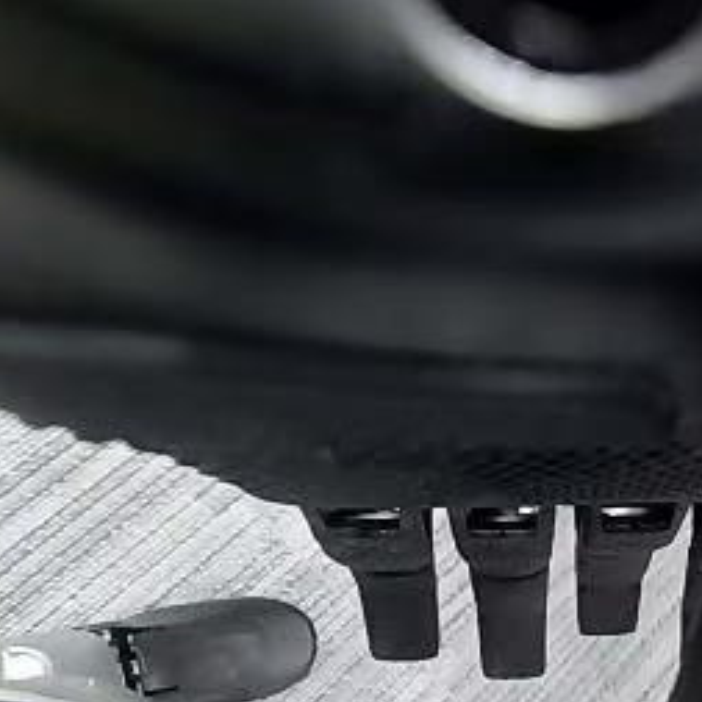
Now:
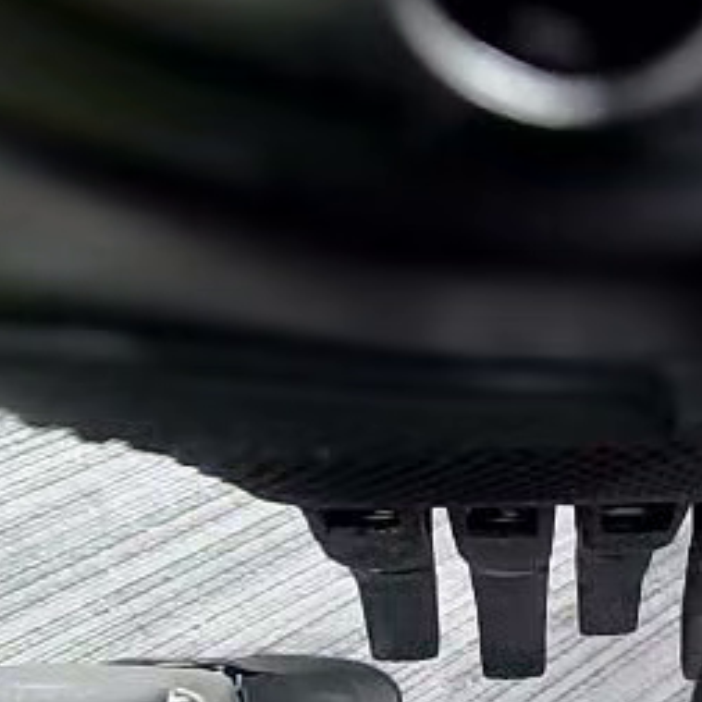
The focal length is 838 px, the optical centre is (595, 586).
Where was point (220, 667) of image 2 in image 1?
[106, 628]
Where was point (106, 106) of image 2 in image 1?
on the gripper
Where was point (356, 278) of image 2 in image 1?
on the gripper
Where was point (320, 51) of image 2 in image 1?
on the gripper
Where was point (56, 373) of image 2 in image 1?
on the gripper
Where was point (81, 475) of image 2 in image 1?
out of view
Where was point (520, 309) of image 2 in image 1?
on the gripper
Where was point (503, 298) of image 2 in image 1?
on the gripper
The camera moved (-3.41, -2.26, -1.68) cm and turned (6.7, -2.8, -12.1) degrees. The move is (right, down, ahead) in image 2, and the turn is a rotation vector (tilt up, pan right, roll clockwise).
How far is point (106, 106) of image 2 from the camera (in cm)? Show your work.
In image 1: it moves with the camera, so can't triangulate
Depth by eye ≈ 4.7 cm
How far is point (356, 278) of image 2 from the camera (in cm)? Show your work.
In image 1: it moves with the camera, so can't triangulate
Depth by eye ≈ 5.5 cm
